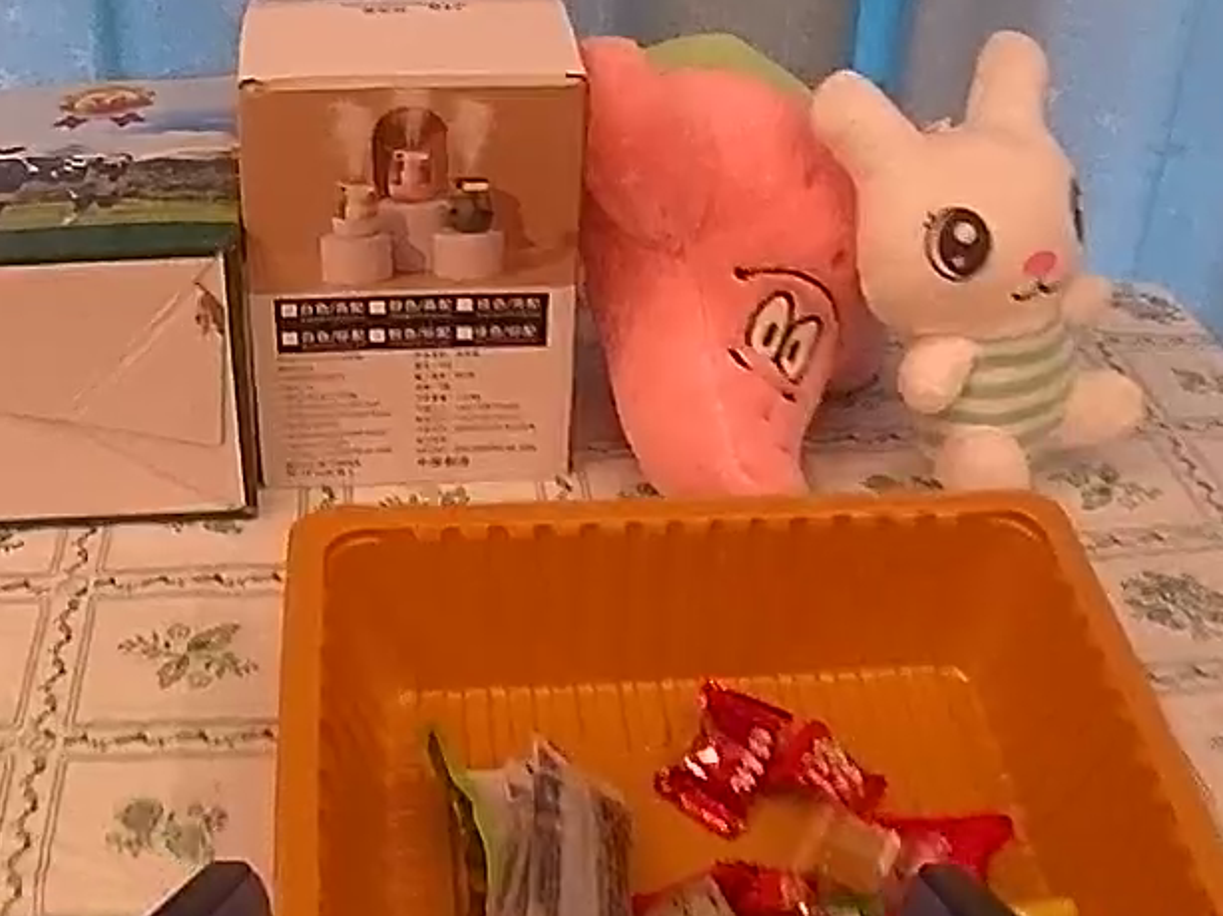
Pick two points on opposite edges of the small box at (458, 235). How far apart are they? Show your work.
Real size ≈ 13.1 cm
Opposite edges: (243, 240), (576, 233)
Size in pixels = √((576 − 243)² + (240 − 233)²) = 333 px
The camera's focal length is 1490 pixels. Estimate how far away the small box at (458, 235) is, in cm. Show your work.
Depth = focal length × real size / size in pixels = 1490 × 13.1 / 333 = 58.6 cm
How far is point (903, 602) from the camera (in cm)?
53.4
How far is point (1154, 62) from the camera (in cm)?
75.8
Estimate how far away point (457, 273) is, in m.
0.585
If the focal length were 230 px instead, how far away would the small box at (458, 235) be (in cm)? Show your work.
Depth = focal length × real size / size in pixels = 230 × 13.1 / 333 = 9.0 cm
